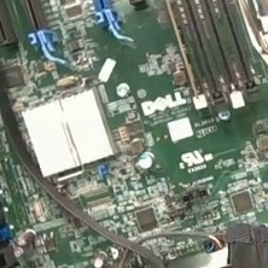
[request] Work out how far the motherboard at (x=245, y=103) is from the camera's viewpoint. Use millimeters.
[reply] About 279 mm.
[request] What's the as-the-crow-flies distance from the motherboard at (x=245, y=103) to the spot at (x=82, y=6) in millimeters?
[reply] About 115 mm.
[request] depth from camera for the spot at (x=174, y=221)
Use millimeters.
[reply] About 294 mm.
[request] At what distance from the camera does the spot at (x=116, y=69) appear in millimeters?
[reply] About 295 mm.
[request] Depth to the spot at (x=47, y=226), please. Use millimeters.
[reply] About 310 mm.
